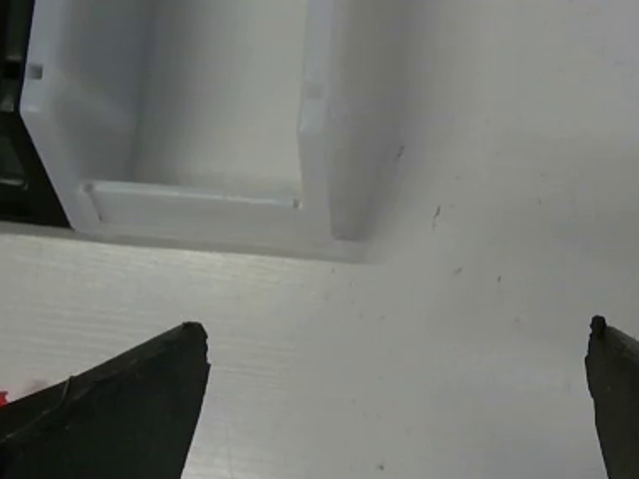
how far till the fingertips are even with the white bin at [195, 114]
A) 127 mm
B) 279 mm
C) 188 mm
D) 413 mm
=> C
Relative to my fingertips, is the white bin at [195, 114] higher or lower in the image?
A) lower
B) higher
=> B
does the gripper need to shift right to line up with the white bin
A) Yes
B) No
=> B
